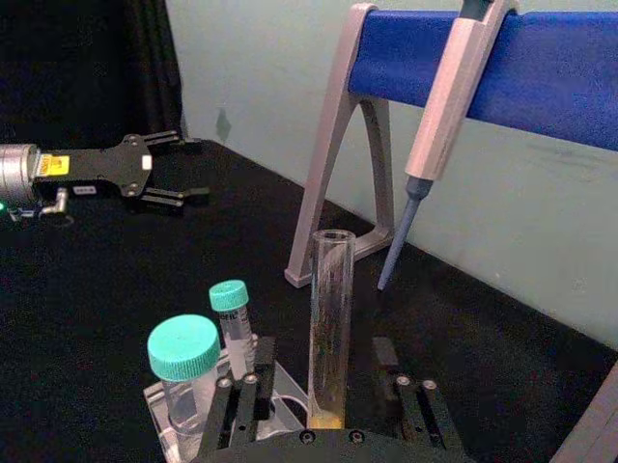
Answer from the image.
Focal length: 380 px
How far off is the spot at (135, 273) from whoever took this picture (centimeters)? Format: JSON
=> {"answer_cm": 44.3}
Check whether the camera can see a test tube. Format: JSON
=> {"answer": true}
